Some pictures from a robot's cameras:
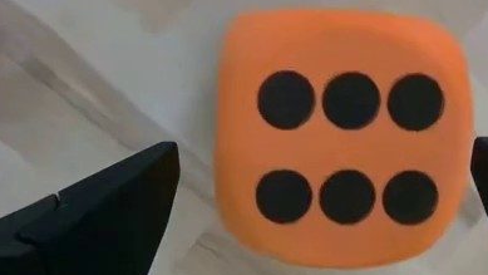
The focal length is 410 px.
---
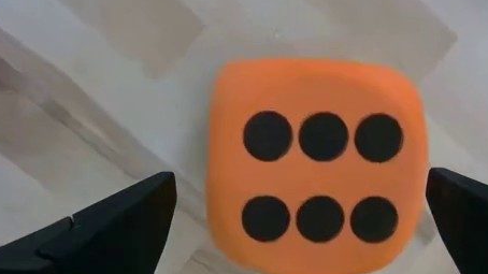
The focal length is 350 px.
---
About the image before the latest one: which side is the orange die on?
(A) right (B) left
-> (A)
